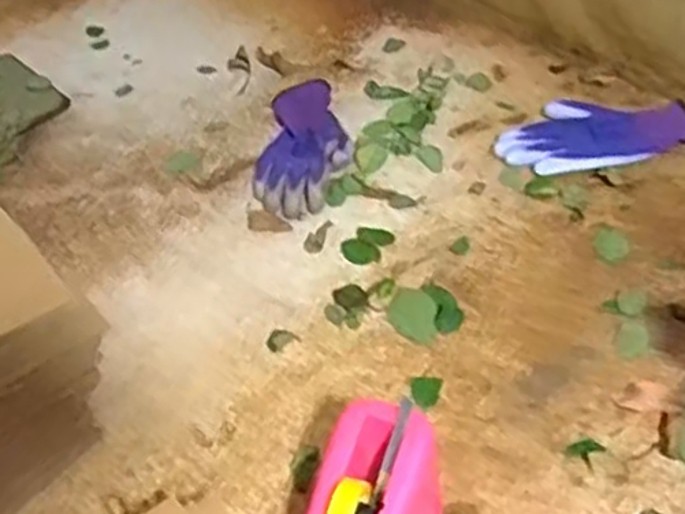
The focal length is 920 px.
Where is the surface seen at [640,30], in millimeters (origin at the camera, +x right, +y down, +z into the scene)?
(348, -264, 1089)

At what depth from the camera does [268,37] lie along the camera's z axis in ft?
3.997

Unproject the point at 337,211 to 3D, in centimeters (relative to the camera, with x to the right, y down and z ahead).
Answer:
(-0.6, -4.8, 96.4)

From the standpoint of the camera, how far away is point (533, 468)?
2.416ft

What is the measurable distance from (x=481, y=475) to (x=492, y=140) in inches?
17.11

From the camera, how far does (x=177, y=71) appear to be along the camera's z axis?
3.895 ft

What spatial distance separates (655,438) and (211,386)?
1.221ft

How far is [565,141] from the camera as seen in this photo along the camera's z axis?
3.303ft

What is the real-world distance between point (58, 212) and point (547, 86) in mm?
586

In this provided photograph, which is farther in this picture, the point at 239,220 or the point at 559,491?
the point at 239,220

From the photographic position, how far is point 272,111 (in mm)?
1110

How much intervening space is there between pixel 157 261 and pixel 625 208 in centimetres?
47.8

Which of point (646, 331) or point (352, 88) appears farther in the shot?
point (352, 88)

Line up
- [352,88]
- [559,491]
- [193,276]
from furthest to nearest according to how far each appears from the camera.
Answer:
[352,88]
[193,276]
[559,491]

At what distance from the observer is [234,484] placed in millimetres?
737

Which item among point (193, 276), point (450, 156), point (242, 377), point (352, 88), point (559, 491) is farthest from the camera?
point (352, 88)

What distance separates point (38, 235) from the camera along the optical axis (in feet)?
3.102

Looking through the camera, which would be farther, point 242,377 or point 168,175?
point 168,175

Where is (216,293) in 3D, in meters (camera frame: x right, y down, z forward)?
(-0.122, 0.035, 0.895)

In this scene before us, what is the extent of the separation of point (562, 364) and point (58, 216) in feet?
1.783

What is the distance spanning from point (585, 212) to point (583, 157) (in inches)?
3.04

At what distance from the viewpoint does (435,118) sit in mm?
1081

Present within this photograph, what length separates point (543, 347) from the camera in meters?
0.820
